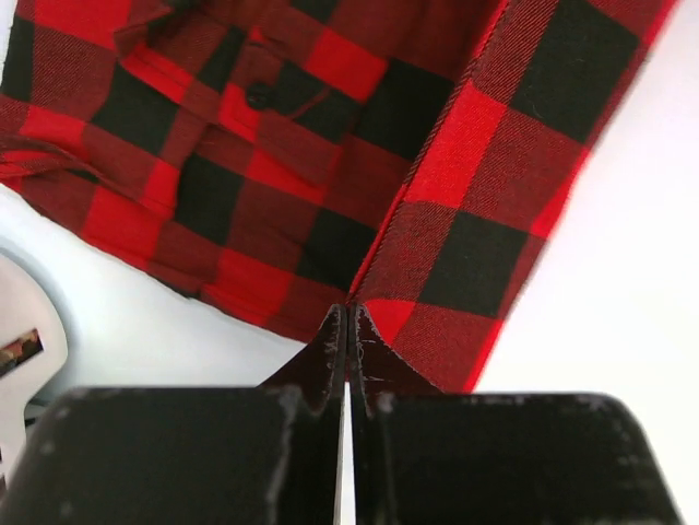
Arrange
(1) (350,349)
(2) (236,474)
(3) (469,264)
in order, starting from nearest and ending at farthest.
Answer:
(2) (236,474) → (1) (350,349) → (3) (469,264)

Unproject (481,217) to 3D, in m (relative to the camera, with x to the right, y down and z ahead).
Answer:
(0.056, -0.017, 0.187)

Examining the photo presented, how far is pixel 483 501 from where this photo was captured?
29 millimetres

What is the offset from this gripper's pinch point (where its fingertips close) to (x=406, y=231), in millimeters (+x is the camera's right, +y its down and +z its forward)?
(23, -28, 25)

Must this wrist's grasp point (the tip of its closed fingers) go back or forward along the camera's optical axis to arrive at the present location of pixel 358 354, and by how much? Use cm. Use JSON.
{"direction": "back", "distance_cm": 5.2}

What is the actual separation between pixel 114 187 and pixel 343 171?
0.12m

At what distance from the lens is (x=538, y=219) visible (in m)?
0.20

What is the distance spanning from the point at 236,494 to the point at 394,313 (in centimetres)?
16.2

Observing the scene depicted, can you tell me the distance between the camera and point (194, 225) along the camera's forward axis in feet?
0.73

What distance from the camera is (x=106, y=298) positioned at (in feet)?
0.83

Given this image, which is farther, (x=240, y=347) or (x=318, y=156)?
(x=240, y=347)

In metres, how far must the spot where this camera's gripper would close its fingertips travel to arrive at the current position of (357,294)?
0.02

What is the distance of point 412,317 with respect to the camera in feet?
0.63

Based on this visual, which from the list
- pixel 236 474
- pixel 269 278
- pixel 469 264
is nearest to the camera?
pixel 236 474

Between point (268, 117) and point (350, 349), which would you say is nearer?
point (350, 349)

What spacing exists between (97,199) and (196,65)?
0.10m

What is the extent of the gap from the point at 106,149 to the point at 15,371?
122mm

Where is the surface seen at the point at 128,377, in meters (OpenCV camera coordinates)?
(-0.145, 0.078, 0.268)

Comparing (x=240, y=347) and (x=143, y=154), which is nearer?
(x=143, y=154)

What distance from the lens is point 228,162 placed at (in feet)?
0.69

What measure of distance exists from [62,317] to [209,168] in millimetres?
145

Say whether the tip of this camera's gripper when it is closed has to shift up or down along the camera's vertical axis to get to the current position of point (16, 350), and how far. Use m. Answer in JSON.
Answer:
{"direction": "down", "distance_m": 0.031}

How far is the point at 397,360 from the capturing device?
95 mm

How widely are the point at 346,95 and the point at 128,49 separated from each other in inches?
3.90

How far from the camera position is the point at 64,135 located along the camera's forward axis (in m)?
0.21

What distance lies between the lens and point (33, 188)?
0.23 metres

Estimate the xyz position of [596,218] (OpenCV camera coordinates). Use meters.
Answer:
(0.117, -0.018, 0.203)
